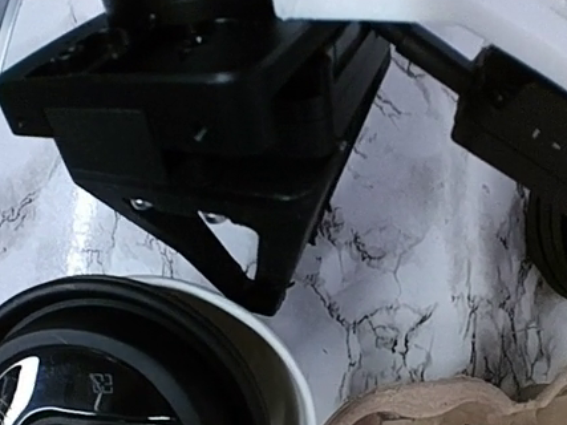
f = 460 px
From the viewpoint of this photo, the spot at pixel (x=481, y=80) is 3.4 inches away.
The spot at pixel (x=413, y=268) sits 9.1 inches from the camera.
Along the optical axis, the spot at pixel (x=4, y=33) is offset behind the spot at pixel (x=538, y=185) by 5.4 inches.
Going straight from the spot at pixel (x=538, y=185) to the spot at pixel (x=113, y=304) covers 3.9 inches.
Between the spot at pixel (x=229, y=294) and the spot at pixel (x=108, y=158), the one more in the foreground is the spot at pixel (x=108, y=158).
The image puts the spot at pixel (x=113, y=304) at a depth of 4.0 inches.
